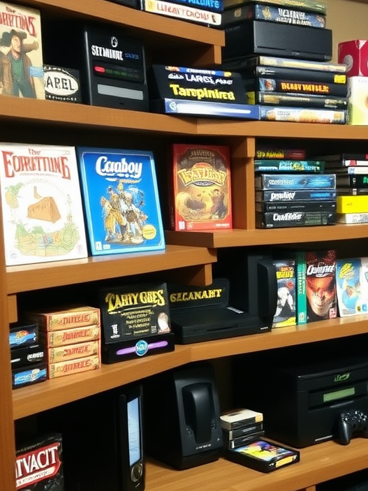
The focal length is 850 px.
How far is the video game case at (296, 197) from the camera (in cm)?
287.7
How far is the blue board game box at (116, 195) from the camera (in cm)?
243.0
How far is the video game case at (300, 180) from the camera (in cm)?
289.6
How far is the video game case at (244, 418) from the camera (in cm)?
295.7
